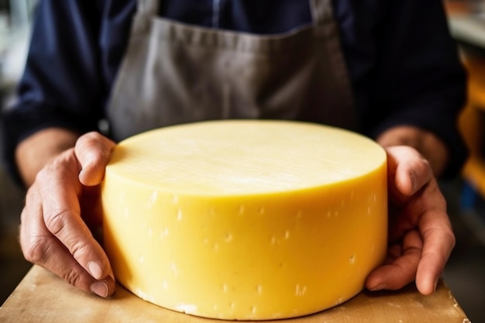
Operator: Estimate the actual length of the yellow cheese at column 245, row 218.
a) 49.3 cm
b) 22.5 cm
Robot: b
